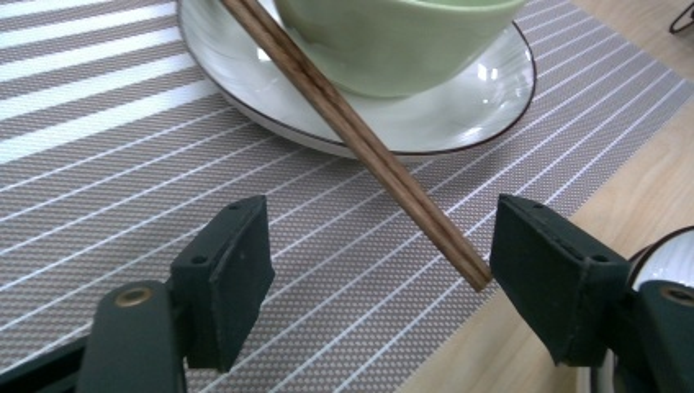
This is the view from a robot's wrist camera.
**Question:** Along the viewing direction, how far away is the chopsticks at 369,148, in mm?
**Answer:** I'd estimate 117 millimeters.

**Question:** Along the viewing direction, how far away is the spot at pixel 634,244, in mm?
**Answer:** I'd estimate 176 millimeters.

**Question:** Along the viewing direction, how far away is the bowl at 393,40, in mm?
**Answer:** I'd estimate 128 millimeters.

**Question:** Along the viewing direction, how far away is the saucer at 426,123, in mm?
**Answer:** I'd estimate 180 millimeters.

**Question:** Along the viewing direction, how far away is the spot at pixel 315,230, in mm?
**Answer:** I'd estimate 146 millimeters.

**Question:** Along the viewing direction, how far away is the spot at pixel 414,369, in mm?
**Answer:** I'd estimate 124 millimeters.

